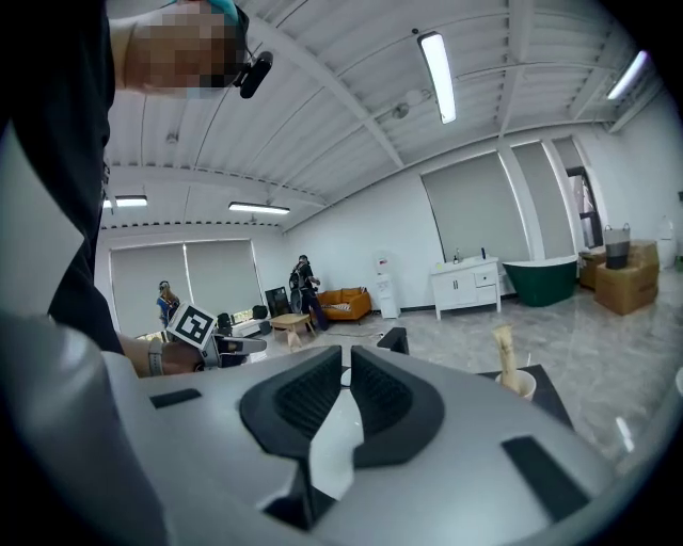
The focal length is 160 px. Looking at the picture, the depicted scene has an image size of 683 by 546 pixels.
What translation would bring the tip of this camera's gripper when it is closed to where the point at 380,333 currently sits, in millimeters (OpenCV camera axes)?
(563, 969, 2318)

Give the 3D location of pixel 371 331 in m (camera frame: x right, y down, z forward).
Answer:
(0.445, 1.047, 2.588)

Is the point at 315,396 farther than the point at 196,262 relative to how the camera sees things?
No

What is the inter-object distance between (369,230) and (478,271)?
2.160 m

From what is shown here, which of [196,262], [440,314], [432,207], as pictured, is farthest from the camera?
[196,262]

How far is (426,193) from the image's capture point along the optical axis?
2.640 meters

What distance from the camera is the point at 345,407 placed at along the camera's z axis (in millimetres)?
366

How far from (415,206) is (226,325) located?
16.017ft

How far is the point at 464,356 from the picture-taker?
1272 mm

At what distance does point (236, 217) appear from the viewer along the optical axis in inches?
132.05

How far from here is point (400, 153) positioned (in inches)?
95.14

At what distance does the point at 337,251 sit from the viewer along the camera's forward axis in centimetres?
385.0

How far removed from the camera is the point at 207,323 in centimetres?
21.9

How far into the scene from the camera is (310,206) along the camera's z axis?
4.014 metres

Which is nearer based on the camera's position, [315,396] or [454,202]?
[315,396]

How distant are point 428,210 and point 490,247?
4.212 ft

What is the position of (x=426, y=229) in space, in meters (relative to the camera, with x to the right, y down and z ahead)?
(1.488, -0.723, 2.740)

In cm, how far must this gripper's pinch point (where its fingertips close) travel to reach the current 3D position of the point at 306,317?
298.1

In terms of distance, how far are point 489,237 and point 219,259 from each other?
227.84 inches

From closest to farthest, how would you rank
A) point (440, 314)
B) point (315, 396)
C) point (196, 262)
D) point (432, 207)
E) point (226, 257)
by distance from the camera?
point (315, 396) < point (440, 314) < point (432, 207) < point (196, 262) < point (226, 257)

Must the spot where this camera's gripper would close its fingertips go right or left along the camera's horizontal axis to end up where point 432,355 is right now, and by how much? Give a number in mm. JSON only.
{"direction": "right", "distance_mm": 950}

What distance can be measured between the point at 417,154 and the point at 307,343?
3911mm

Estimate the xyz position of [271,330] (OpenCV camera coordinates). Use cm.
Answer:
(-186.4, 154.5, 371.4)

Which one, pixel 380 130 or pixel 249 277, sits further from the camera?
pixel 249 277

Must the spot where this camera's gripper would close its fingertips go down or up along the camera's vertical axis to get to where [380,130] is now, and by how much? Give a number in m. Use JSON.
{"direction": "up", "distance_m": 1.814}

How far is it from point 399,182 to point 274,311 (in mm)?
4069

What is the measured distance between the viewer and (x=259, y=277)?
419.5 cm
